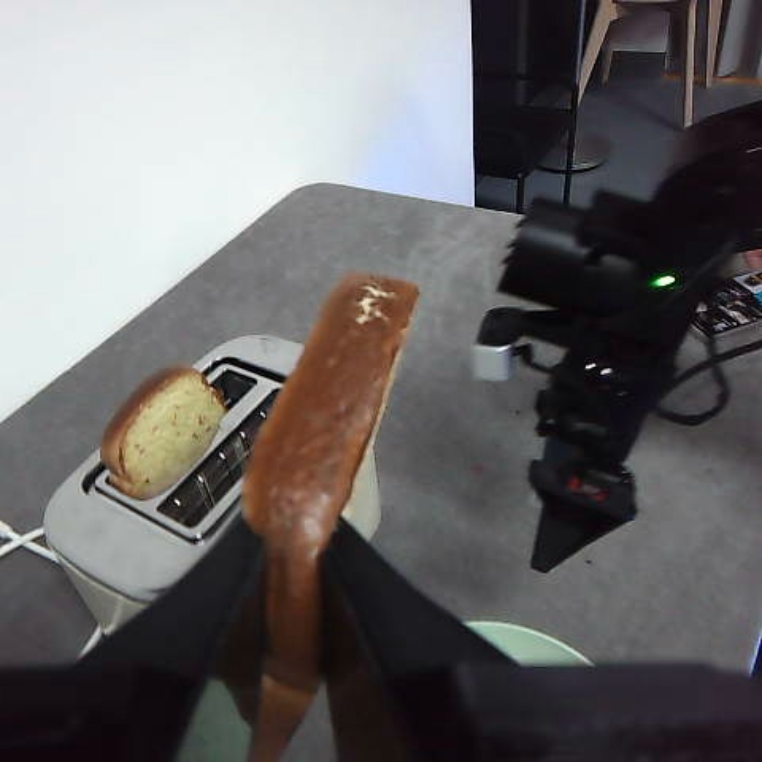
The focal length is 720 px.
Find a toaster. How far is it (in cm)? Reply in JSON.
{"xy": [123, 548], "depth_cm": 47.2}
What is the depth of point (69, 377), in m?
0.923
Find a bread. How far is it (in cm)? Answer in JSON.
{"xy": [164, 427], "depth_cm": 52.5}
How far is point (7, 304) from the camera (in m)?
0.836
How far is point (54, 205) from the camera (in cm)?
84.8
